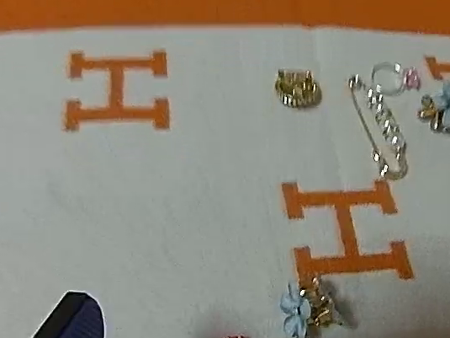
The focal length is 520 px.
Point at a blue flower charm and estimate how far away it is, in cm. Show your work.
Pixel: (295, 305)
Endpoints: (295, 283), (295, 337)
Apparent span = 337 - 283 = 54 px
Physical span ≈ 2.0 cm
Distance from the camera = focal length * physical span / apparent span = 520 * 2.0 / 54 = 19.3 cm
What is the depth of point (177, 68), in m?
0.23
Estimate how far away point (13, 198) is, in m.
0.18
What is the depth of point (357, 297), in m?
0.19
